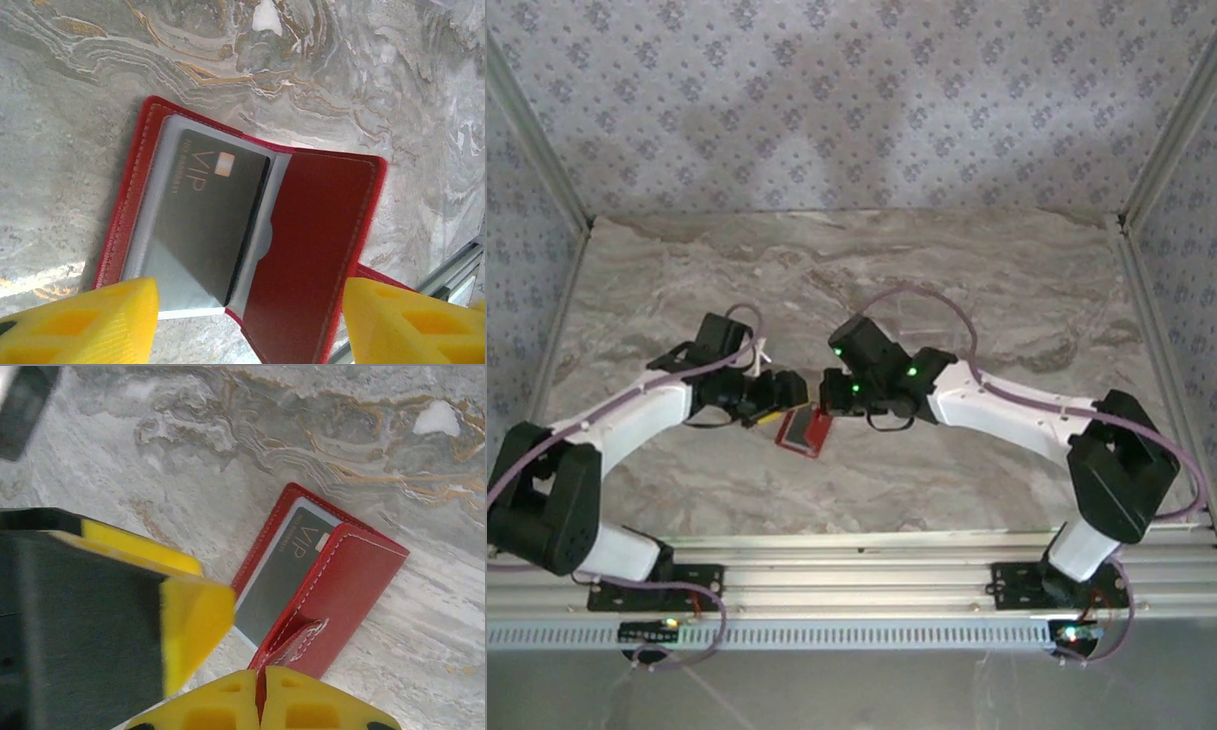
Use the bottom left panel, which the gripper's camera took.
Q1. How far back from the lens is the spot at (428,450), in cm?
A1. approximately 17.3 centimetres

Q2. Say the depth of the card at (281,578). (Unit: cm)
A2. approximately 20.0 centimetres

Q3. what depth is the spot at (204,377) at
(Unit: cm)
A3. approximately 25.1 centimetres

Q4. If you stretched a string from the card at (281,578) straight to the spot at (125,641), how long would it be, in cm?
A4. approximately 12.2 centimetres

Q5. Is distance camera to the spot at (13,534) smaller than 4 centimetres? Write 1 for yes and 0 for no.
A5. 0

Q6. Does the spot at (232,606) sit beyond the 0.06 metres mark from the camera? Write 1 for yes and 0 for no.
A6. 1

